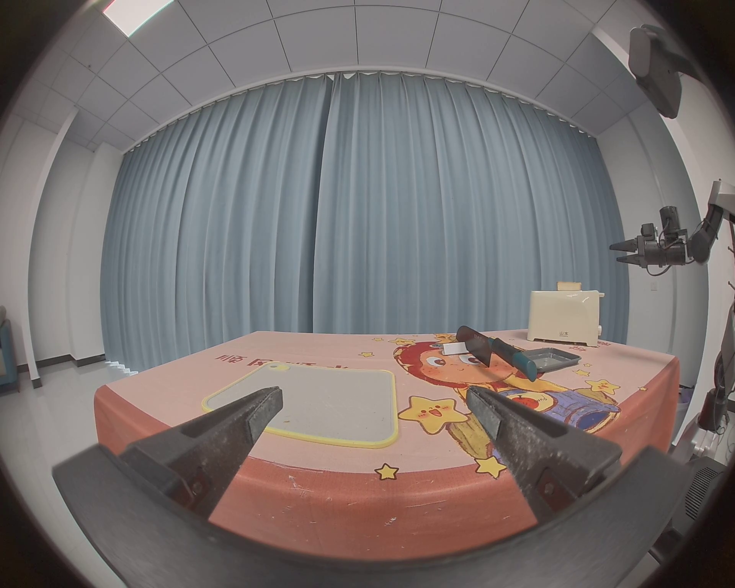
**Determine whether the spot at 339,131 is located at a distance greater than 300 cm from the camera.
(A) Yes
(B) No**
B

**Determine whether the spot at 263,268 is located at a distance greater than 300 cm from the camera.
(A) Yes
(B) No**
B

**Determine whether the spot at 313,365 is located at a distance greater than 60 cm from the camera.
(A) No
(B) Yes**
A

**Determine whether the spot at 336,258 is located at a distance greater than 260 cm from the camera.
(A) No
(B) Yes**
A

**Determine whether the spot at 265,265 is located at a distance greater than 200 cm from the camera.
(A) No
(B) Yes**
A

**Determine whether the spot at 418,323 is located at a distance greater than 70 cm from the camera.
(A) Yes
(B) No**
A

